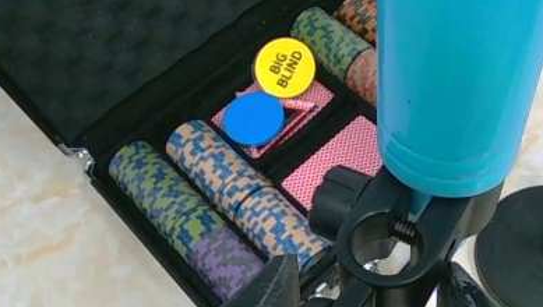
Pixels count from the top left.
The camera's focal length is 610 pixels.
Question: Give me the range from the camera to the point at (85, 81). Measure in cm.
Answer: about 49 cm

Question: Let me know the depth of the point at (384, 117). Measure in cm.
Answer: about 12 cm

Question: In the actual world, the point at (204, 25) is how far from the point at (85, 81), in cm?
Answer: about 11 cm

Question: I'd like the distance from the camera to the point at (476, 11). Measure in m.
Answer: about 0.09 m

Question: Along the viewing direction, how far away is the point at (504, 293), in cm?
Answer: about 39 cm

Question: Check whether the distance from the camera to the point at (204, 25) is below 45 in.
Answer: yep

